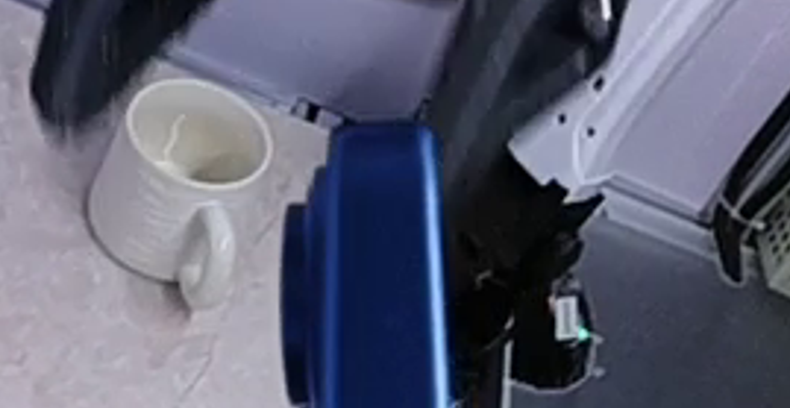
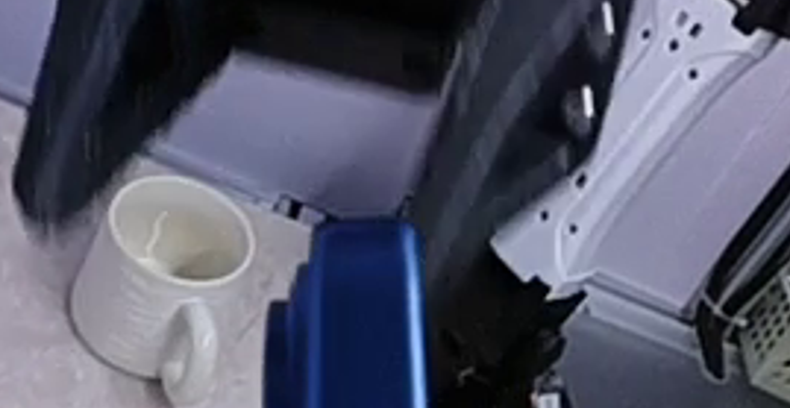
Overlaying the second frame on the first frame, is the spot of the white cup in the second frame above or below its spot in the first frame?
Below
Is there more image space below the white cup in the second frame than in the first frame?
No
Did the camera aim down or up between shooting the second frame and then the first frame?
Down
